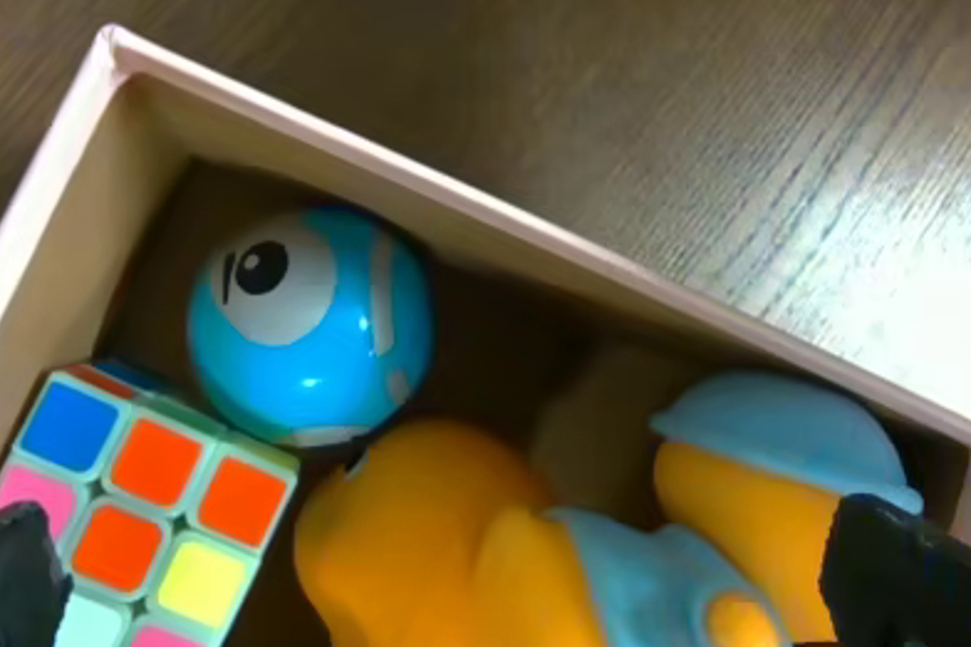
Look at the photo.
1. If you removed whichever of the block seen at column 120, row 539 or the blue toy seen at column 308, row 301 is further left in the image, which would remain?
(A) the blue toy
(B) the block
A
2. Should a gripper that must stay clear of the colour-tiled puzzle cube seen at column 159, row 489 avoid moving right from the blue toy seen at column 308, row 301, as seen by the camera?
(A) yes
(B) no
B
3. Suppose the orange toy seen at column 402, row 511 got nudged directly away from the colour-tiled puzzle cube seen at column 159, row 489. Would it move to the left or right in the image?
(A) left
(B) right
B
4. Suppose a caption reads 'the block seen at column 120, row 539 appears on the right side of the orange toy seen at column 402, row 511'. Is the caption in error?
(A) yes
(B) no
A
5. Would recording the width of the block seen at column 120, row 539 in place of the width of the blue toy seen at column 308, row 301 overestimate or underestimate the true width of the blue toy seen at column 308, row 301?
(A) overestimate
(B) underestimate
B
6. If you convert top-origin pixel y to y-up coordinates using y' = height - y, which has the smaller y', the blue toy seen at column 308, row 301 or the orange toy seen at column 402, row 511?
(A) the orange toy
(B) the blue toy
A
